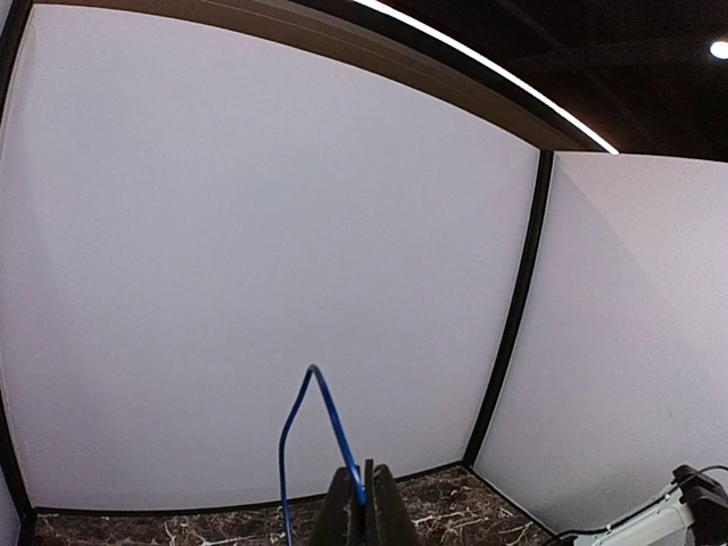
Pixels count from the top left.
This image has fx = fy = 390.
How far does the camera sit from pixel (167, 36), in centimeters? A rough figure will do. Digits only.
49
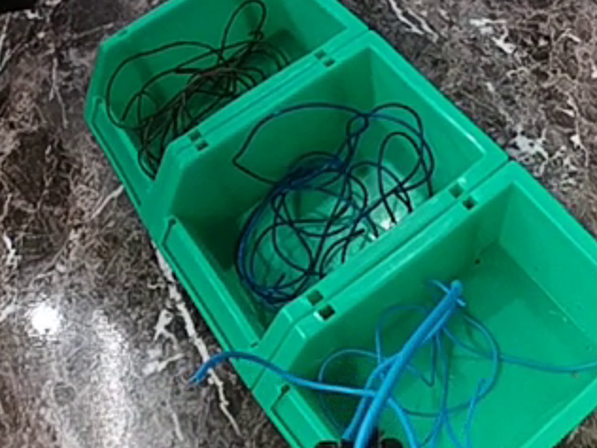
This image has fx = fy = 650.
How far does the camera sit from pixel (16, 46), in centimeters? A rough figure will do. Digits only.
55
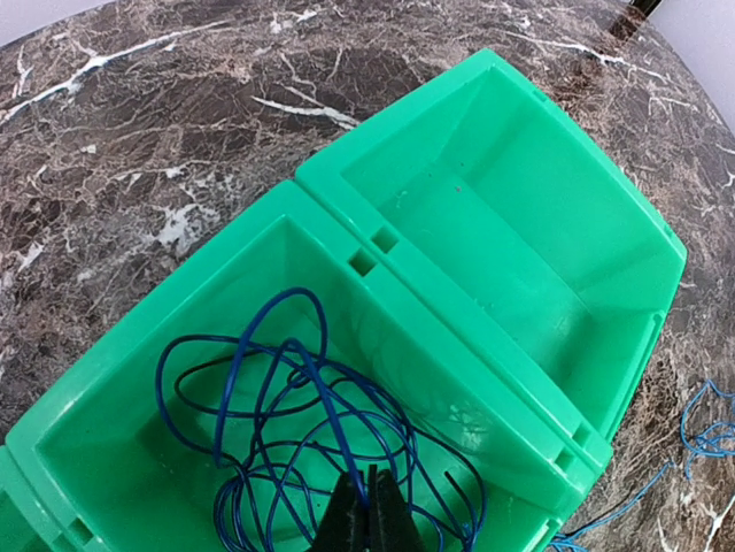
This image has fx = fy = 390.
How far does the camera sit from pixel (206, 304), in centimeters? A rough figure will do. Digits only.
11
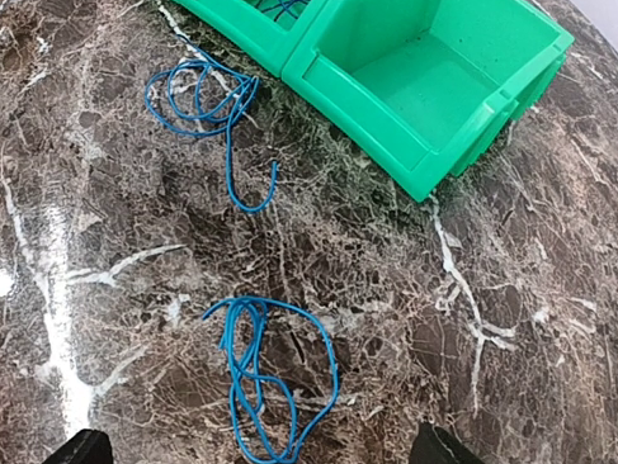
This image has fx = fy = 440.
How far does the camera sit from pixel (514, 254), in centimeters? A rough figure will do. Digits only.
26
